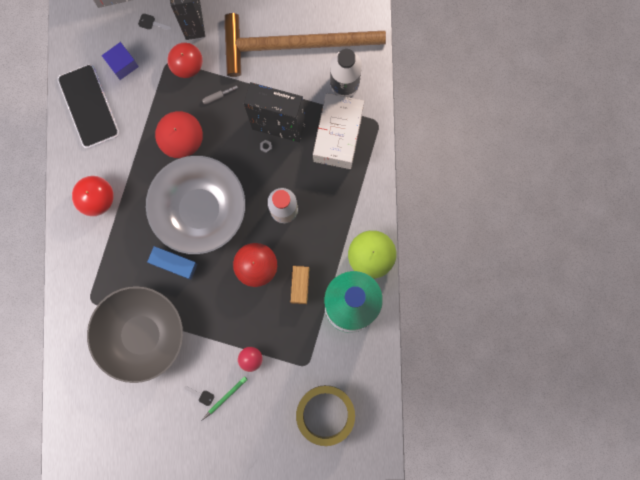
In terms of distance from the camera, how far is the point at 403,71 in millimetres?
2714

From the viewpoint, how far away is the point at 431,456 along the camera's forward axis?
2.587 metres

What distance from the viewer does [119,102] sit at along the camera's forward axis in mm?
1743

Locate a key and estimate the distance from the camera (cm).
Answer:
(150, 22), 175.7 cm

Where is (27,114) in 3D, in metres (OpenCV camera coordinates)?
(-0.818, -0.351, 2.707)

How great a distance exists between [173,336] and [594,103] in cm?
154.7

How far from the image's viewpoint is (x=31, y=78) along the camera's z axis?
2719 millimetres

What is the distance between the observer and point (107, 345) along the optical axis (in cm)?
167.4

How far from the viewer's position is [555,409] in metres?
2.599

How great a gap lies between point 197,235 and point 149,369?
247 millimetres

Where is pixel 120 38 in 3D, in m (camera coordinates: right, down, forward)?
(-0.362, -0.366, 1.757)

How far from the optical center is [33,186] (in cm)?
268.2

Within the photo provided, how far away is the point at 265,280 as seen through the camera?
1651 millimetres

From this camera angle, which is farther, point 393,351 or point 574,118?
point 574,118

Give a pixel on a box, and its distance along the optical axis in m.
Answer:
(275, 111), 1.552 m

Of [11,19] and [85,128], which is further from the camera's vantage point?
[11,19]

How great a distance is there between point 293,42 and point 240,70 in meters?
0.107

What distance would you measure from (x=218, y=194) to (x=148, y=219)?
13.4 cm
